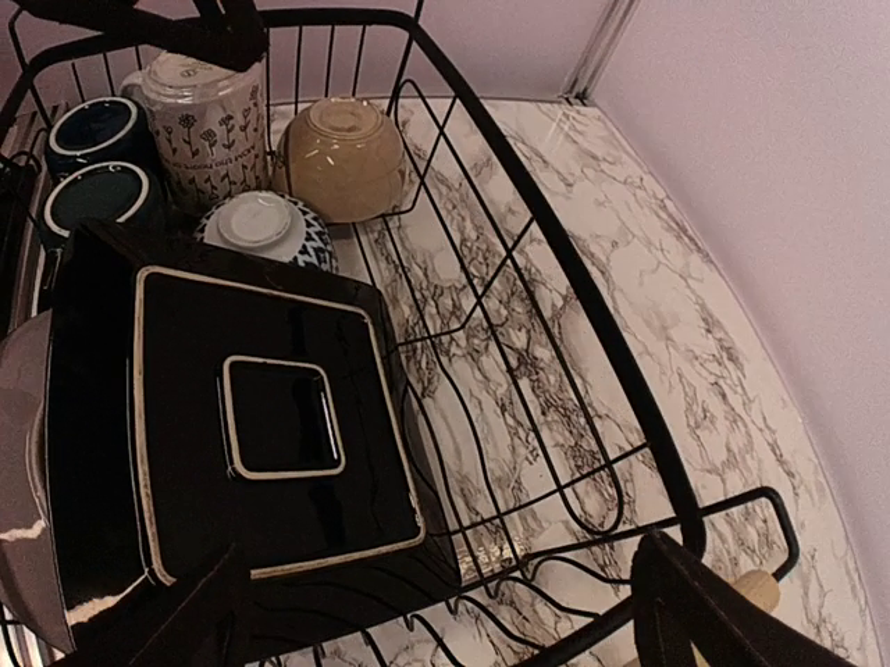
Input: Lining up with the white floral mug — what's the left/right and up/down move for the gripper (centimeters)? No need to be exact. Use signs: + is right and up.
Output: (-15, +10)
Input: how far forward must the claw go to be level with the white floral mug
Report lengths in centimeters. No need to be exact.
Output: 24
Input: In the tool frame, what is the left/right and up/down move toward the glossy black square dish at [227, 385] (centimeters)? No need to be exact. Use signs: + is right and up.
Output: (-9, -2)
